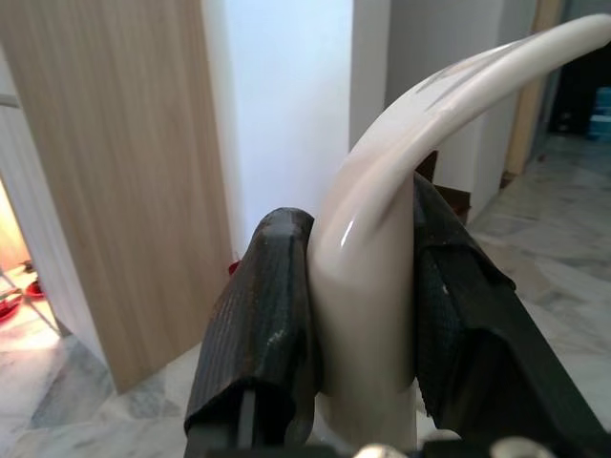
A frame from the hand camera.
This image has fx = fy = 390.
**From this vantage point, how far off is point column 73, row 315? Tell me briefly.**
Depth: 1035 mm.

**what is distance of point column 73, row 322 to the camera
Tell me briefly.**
Maybe 1059 mm.

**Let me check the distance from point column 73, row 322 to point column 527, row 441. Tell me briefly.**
Estimated: 1223 mm.

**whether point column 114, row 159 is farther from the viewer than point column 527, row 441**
yes

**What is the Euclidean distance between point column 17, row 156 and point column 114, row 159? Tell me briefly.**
Somewhere around 201 mm.

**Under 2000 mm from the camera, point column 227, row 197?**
yes

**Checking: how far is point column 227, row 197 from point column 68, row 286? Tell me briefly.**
About 462 mm, straight-line.

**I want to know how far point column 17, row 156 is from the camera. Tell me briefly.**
It's roughly 840 mm from the lens.

